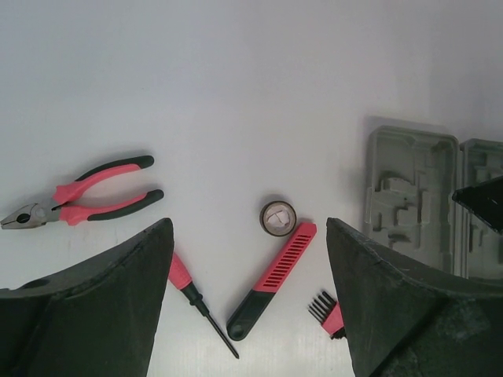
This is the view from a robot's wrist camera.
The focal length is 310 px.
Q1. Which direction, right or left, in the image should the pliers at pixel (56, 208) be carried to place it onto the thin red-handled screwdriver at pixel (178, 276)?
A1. Right.

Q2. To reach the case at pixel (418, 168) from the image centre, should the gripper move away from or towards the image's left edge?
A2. Away from.

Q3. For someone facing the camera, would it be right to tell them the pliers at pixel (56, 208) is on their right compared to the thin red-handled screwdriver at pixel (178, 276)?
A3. Yes.

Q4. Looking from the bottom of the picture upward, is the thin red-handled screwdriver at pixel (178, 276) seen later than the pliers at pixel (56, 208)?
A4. No.

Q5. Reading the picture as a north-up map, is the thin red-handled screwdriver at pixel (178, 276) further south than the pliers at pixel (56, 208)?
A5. Yes.

